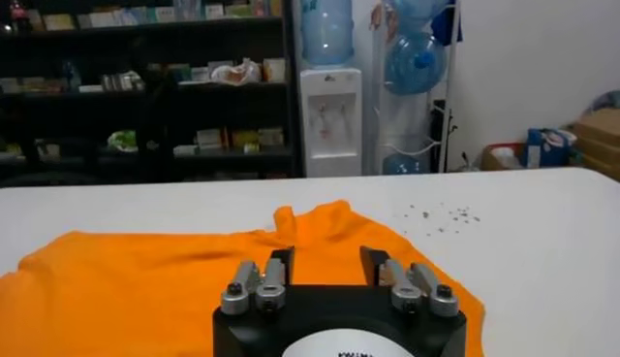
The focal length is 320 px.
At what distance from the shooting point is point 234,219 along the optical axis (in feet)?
1.61

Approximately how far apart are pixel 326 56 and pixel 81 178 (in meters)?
1.17

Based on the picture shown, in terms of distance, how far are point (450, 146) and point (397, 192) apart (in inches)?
66.57

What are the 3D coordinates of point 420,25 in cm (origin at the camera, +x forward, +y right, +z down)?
(148.5, 50.5, -72.4)

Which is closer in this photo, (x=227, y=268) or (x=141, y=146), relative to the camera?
(x=227, y=268)

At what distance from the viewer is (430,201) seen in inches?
19.83

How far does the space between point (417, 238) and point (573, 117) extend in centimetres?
216.3

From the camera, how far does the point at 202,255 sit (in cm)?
40.4

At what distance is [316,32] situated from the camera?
1.53 metres

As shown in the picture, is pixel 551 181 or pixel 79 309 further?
pixel 551 181

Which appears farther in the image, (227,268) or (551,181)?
(551,181)

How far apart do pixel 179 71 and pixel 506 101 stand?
75.61 inches

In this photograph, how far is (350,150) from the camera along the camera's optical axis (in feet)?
5.53

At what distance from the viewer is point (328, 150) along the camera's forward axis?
1689 millimetres

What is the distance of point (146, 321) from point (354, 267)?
0.739 ft

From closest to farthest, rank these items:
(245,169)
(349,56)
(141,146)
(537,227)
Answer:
(537,227)
(141,146)
(349,56)
(245,169)

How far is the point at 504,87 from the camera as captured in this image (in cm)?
188.5

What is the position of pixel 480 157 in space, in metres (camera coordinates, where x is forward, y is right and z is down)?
(2.056, 1.084, -0.143)

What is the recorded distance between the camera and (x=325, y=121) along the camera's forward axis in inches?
64.10

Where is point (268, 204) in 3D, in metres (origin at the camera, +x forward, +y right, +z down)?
(0.532, -0.075, 0.041)

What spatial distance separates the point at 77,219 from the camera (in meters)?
0.52

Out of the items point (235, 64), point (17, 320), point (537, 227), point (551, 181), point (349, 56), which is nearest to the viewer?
point (17, 320)

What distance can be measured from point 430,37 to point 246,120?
1101 mm
